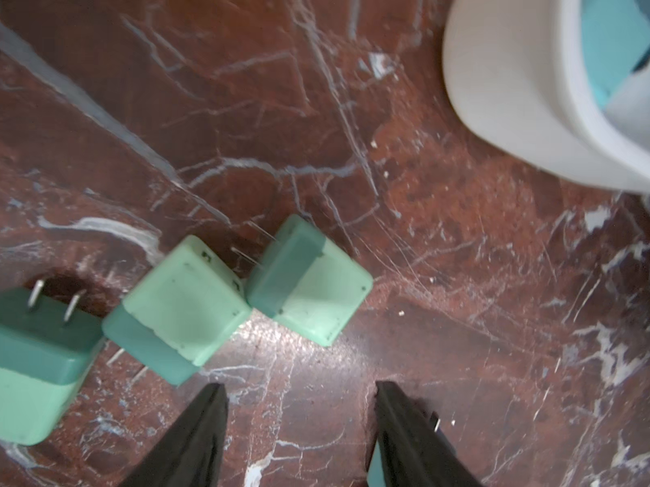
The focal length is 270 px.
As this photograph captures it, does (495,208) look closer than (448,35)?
No

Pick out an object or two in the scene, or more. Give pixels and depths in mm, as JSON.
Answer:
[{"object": "white bin", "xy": [524, 126], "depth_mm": 112}, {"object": "marble table", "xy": [418, 294], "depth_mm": 168}]

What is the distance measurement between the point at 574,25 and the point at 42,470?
269 millimetres

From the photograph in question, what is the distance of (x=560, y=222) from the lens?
0.609ft

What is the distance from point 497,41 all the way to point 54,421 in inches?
8.32

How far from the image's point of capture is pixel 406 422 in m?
0.075

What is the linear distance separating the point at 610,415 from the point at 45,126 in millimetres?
421

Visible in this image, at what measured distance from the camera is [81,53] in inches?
3.75

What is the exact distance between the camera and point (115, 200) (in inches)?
4.31

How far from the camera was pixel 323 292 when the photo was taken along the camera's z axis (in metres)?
0.119

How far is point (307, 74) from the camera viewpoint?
121mm

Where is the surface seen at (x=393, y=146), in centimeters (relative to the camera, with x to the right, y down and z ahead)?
(3.3, -4.6, 14.1)

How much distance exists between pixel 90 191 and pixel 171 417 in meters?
0.115

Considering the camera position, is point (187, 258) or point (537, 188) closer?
point (187, 258)

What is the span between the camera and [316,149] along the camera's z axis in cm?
13.0

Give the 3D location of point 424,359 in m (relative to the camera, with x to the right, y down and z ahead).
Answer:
(0.062, 0.069, 0.181)

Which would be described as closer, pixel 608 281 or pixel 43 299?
pixel 43 299

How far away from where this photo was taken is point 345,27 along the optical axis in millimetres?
121
